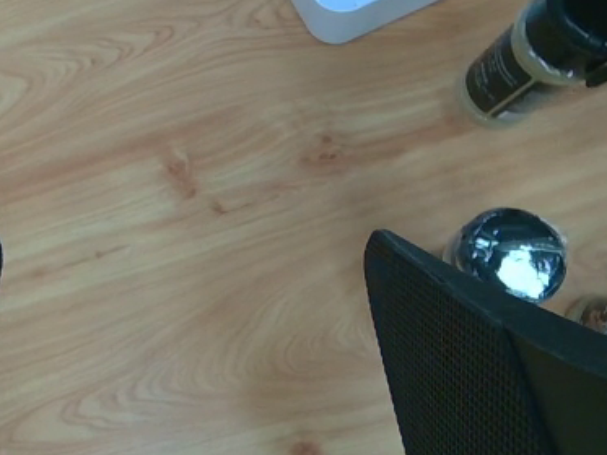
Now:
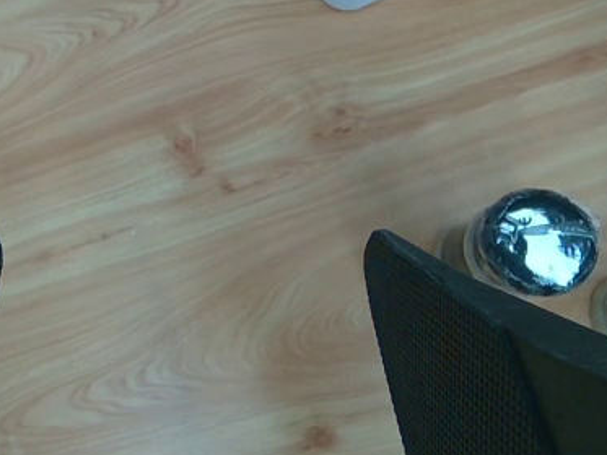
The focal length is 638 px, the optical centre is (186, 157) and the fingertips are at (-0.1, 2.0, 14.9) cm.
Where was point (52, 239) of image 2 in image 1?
[48, 257]
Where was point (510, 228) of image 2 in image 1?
[485, 243]
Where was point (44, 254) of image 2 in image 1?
[39, 271]
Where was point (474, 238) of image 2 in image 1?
[452, 254]
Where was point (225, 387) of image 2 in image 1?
[213, 403]
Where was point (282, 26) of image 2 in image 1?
[272, 58]
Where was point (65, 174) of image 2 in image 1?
[62, 194]
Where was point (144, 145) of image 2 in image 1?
[138, 167]
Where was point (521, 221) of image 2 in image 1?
[495, 237]
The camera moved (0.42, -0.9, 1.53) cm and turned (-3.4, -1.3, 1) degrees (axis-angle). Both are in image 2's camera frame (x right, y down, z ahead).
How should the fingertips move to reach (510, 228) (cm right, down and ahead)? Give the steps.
In image 1: (485, 243)
Lens distortion: small
Corrected for the turn = (485, 243) rotated by (3.4, 1.3, -1) degrees = (502, 200)
Parallax in y = 200 - 228 = -28 px
Pixels from centre = 200 - 157 = 43 px
Depth = (focal length × move down - pixels from centre × move ahead) / parallax = (638 × (-0.9) - 43 × 1.53) / (-28) = (-574.2 - 65.79) / (-28) = -639.99 / (-28) = 22.9 cm
Right of the camera = (x - centre x) × depth / focal length = (510 - 186) × 22.9 / 638 = 11.6 cm
Down from the camera = (y - centre y) × depth / focal length = (228 - 157) × 22.9 / 638 = 2.5 cm
Offset = (right, down, depth) - fingertips = (11.6, 2.5, 22.9) - (-0.1, 2.0, 14.9) = (11.7, 0.5, 8.0) cm
Would closing now pinch that exact spot? no
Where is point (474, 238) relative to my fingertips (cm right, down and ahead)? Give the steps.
In image 1: (452, 254)
Lens distortion: small
Corrected for the turn = (452, 254) rotated by (3.4, 1.3, -1) degrees = (469, 212)
Parallax in y = 212 - 238 = -26 px
Pixels from centre = 212 - 157 = 55 px
Depth = (focal length × move down - pixels from centre × move ahead) / parallax = (638 × (-0.9) - 55 × 1.53) / (-26) = (-574.2 - 84.15) / (-26) = -658.35 / (-26) = 25.3 cm
Right of the camera = (x - centre x) × depth / focal length = (474 - 186) × 25.3 / 638 = 11.4 cm
Down from the camera = (y - centre y) × depth / focal length = (238 - 157) × 25.3 / 638 = 3.2 cm
Offset = (right, down, depth) - fingertips = (11.4, 3.2, 25.3) - (-0.1, 2.0, 14.9) = (11.5, 1.2, 10.4) cm
Would closing now pinch that exact spot? no
